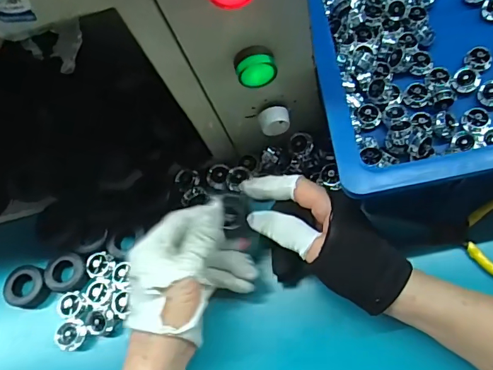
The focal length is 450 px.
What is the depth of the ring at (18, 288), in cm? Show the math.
Edge pixels: (2, 290), (49, 290)
True span ~ 4.3 cm
Apparent span = 49 - 2 = 47 px
Distance from the camera = focal length * true span / apparent span = 450 * 4.3 / 47 = 41.2 cm
